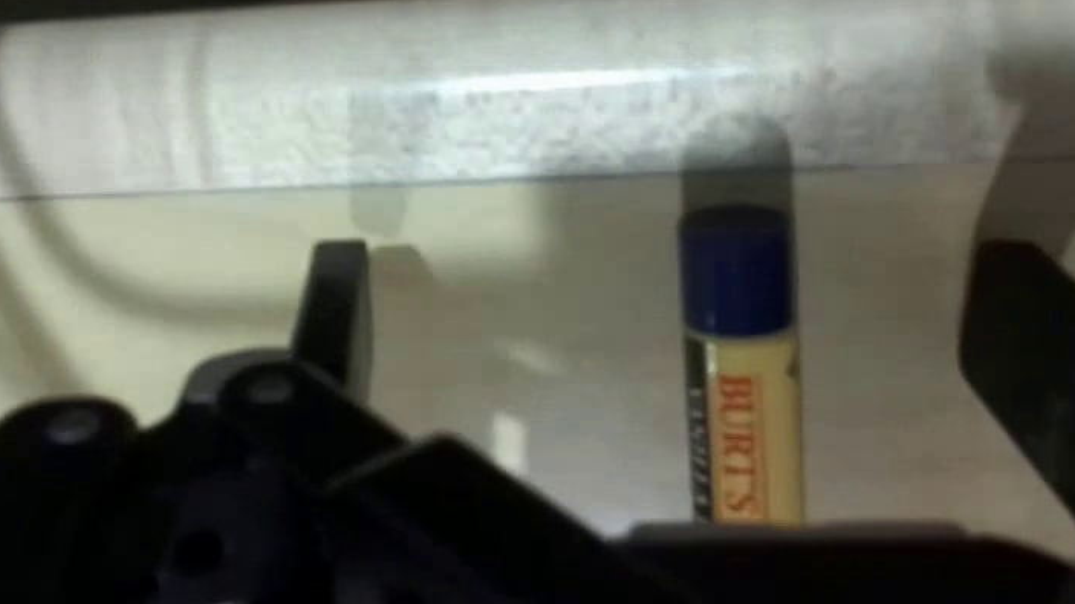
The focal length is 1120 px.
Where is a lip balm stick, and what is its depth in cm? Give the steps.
Pixel: (739, 405)
Endpoints: (686, 367), (799, 362)
Size in the image = √((799 − 686)² + (367 − 362)²) = 113 px
Real size ≈ 1.6 cm
Depth = focal length × real size ÷ size in the image = 1120 × 1.6 ÷ 113 = 15.9 cm
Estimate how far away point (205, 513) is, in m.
0.114
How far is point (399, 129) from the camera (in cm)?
17.2
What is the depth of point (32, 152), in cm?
18.3
